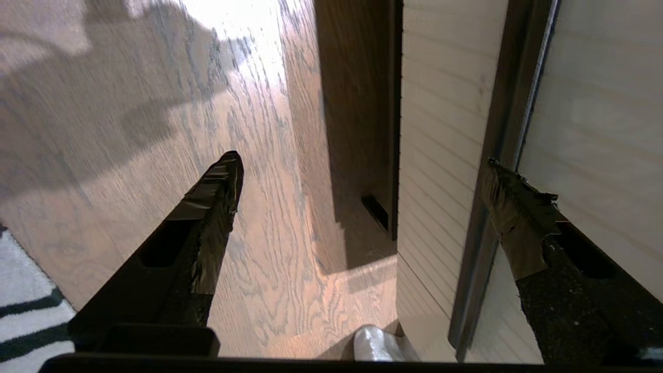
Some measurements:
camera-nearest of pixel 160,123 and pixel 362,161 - pixel 160,123
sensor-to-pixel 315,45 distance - 40.1 centimetres
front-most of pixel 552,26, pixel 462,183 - pixel 552,26
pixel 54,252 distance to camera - 41.0 centimetres
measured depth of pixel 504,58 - 19.1 centimetres
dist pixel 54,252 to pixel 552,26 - 54.4 centimetres
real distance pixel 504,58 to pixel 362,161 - 32.7 centimetres
